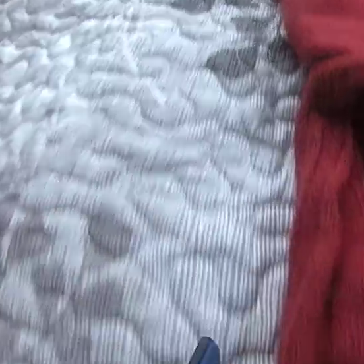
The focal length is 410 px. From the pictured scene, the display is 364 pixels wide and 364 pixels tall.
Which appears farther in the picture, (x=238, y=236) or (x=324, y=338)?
(x=238, y=236)

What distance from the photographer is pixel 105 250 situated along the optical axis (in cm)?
15.4

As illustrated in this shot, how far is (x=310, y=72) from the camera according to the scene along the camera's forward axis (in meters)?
0.172

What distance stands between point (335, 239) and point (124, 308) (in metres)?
0.080

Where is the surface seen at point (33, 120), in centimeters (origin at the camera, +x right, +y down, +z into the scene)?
(-8.1, -3.4, 20.7)

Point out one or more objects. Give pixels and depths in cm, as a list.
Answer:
- grey-white quilted bedspread (72, 188): 17.0 cm

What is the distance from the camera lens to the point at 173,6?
0.234 m

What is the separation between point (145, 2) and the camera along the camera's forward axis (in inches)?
9.39

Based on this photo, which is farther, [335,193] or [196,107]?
[196,107]

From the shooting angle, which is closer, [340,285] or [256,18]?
[340,285]

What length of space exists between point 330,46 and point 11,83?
0.197m

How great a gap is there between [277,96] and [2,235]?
144 mm

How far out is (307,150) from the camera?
0.165 m

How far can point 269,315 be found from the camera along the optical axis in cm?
13.7

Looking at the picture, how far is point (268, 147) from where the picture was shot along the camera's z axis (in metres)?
0.180

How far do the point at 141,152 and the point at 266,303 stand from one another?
0.275ft

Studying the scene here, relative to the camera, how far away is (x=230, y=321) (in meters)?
0.136

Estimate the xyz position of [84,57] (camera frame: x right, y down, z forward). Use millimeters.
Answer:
(-60, -72, 225)
